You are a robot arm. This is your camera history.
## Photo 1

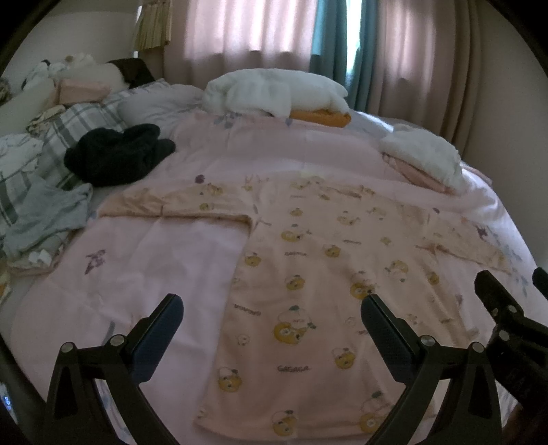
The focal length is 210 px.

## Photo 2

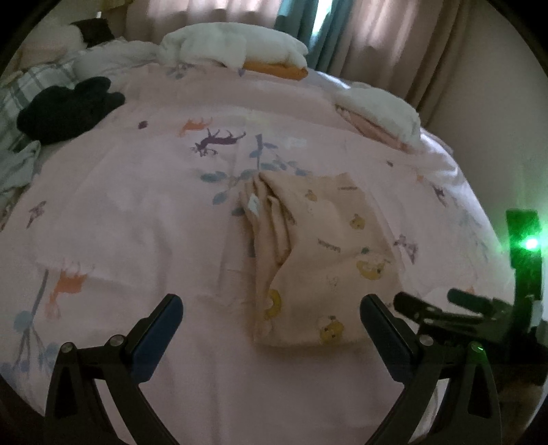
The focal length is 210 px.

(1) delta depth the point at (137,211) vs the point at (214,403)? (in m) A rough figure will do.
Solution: 0.10
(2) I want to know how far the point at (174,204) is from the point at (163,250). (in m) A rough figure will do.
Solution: 0.07
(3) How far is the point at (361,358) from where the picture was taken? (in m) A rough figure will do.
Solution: 0.16
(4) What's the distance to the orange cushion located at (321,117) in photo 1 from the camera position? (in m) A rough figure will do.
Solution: 0.63
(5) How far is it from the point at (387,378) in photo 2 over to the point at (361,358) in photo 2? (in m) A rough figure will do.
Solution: 0.04
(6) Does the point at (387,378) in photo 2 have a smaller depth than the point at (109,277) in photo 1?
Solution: Yes.
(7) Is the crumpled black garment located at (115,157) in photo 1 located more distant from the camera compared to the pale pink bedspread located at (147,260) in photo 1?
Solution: Yes.
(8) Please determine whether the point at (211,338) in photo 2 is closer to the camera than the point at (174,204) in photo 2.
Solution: Yes.
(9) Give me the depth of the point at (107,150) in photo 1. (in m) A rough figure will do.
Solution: 0.39
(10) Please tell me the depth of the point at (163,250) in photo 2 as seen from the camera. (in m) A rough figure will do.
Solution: 0.19
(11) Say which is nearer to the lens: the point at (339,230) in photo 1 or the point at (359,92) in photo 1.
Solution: point at (339,230) in photo 1
